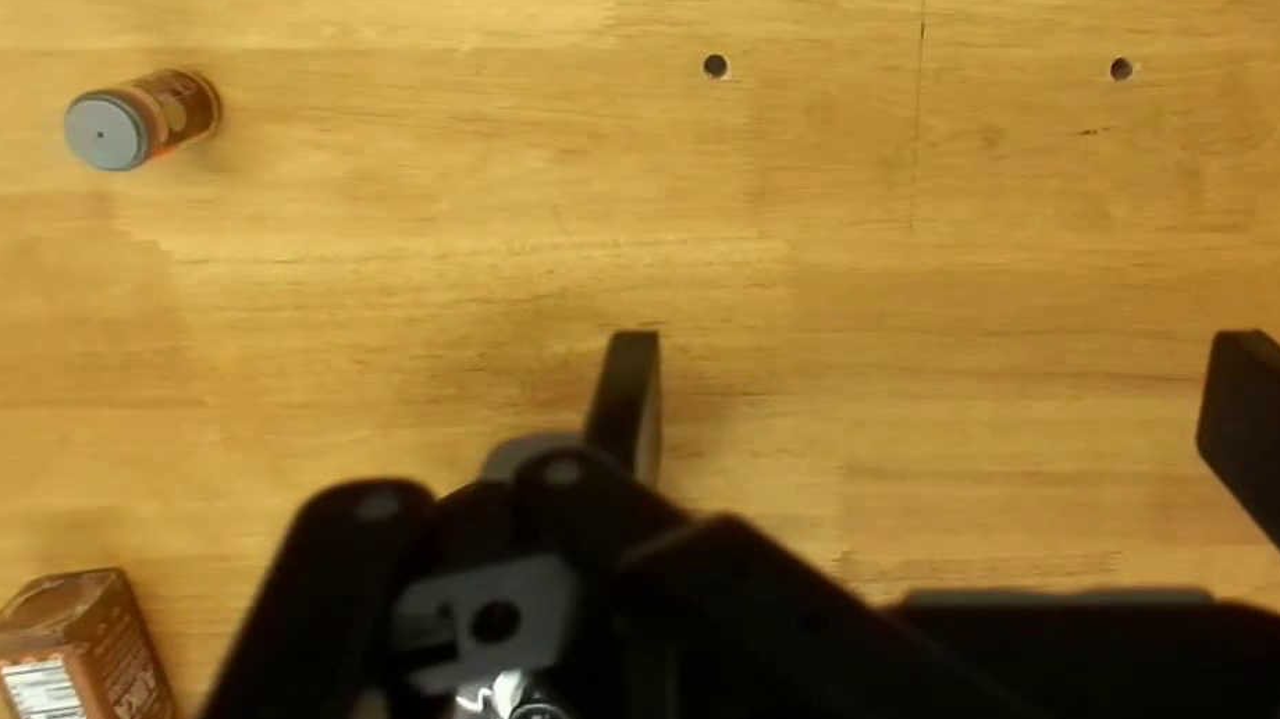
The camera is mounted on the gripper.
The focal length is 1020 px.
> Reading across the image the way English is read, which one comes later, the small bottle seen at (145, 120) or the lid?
the lid
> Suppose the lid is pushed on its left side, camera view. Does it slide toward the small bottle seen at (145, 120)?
no
